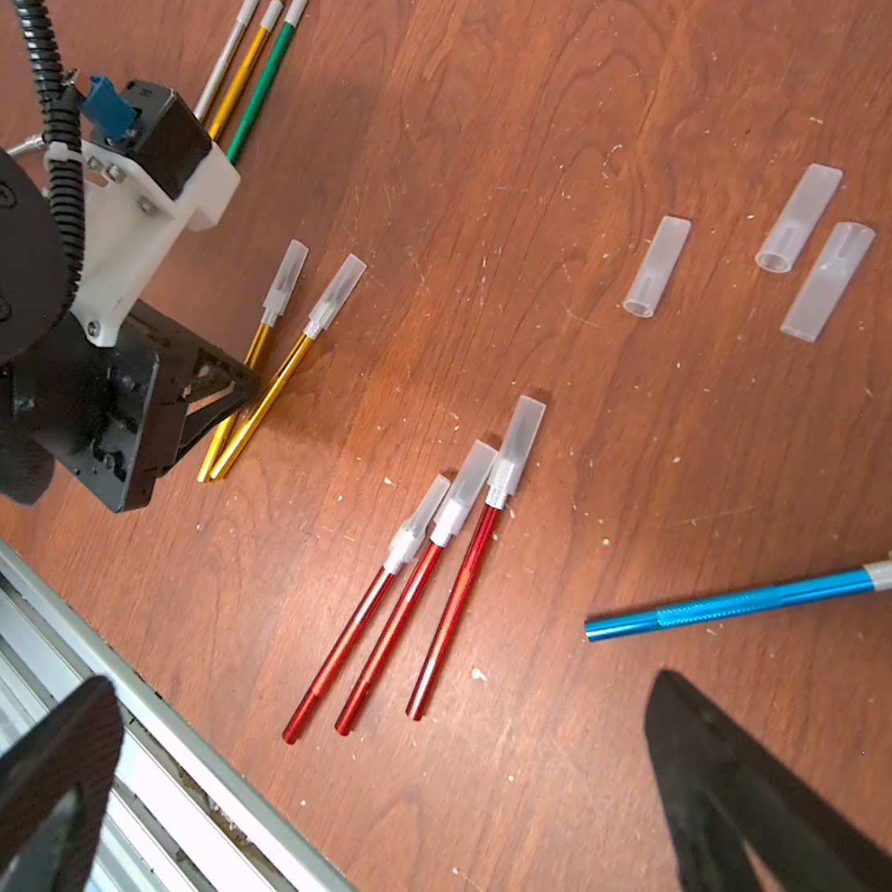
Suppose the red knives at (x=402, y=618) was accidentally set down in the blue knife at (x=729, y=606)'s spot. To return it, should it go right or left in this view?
Left.
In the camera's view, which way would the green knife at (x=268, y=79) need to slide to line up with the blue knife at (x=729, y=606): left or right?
Right.
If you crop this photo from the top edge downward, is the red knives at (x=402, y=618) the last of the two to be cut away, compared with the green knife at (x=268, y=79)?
Yes.
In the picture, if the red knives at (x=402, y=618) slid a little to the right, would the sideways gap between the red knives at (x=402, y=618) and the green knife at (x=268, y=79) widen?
Yes.
